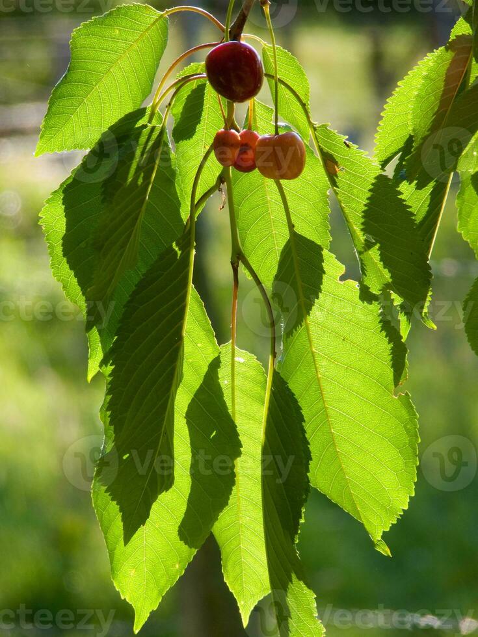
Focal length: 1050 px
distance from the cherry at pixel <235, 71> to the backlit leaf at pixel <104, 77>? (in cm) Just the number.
6.7
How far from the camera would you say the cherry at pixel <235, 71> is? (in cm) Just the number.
36.0
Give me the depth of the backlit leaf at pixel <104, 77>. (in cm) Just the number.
40.3
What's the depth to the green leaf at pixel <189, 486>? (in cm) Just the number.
38.4
